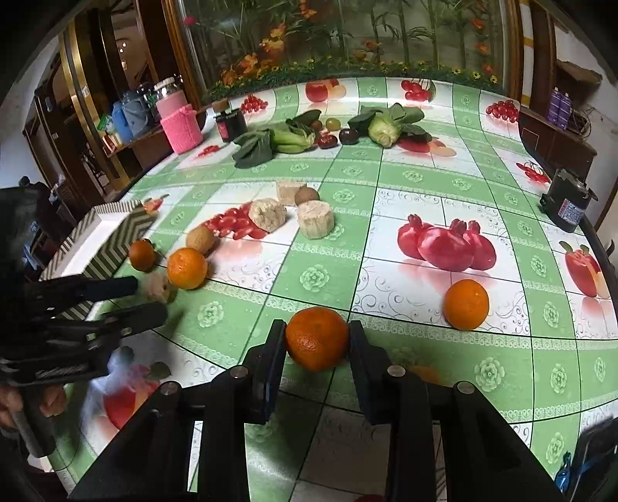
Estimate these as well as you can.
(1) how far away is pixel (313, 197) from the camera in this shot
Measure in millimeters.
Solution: 201
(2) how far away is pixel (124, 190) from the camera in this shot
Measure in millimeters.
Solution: 372
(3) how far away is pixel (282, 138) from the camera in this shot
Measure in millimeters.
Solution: 292
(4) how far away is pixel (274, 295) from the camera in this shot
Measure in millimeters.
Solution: 164
